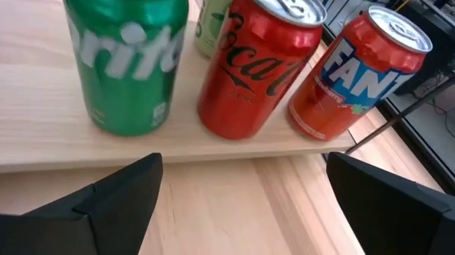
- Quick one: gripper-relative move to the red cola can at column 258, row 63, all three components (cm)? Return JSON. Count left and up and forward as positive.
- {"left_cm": -1.0, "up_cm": 3.3, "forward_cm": 6.4}
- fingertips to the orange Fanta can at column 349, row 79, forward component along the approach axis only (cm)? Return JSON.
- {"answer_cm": 10.2}
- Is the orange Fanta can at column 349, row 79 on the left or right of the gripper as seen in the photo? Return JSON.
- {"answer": "right"}
